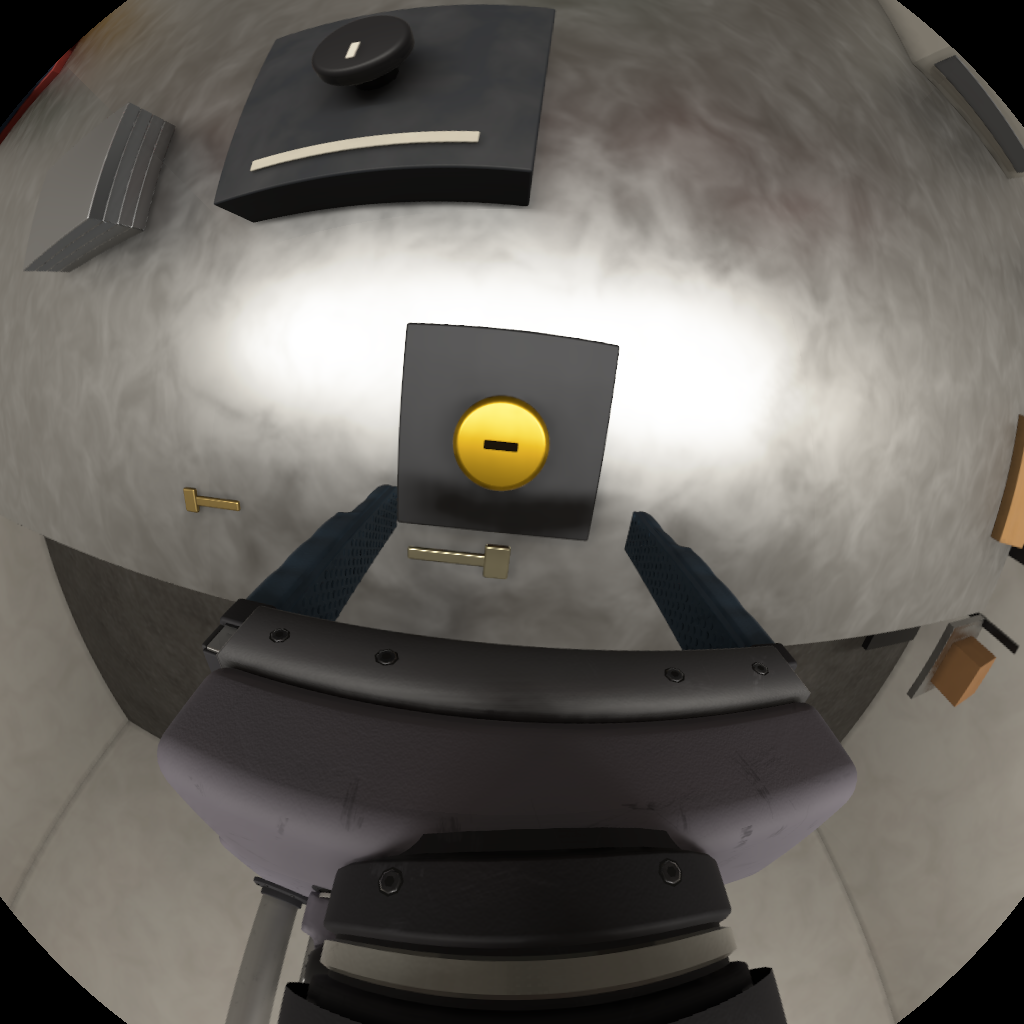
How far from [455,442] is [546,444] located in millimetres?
48

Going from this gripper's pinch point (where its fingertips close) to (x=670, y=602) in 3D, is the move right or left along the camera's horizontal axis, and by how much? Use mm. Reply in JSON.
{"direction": "right", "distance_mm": 64}

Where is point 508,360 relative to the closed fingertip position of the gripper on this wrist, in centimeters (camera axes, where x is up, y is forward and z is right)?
(9.3, 0.7, -0.3)

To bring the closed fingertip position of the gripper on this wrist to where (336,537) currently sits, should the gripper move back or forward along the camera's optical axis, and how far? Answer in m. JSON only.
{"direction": "back", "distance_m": 0.074}

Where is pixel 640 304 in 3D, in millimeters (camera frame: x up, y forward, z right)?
(131, 211, 81)

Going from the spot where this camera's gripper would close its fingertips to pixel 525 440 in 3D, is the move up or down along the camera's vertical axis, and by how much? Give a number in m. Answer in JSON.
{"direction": "up", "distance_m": 0.041}

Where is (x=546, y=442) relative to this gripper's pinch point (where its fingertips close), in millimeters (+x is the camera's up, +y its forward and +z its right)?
(40, -9, 17)

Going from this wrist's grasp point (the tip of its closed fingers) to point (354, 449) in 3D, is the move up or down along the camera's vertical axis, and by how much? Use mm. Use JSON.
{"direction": "up", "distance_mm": 46}

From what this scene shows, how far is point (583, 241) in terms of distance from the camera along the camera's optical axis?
0.645 feet

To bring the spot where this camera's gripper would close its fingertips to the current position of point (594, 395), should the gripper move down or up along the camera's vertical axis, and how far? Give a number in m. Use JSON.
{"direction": "up", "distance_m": 0.074}

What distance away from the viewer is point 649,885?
26 mm

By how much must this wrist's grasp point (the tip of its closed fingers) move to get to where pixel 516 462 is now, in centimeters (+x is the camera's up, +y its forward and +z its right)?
(3.0, -0.6, 0.1)

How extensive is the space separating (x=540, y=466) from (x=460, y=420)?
49 mm

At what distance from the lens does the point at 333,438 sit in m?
0.240

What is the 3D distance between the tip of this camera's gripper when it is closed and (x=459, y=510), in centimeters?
5.4

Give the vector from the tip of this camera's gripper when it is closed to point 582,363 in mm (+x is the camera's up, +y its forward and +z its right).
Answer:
(92, 8, 41)

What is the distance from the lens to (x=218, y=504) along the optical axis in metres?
0.251

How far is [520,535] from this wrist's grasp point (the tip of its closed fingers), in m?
0.059

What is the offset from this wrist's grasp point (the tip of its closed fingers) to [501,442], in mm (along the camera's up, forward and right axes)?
(40, -11, -7)

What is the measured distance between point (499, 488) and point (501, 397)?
49 millimetres
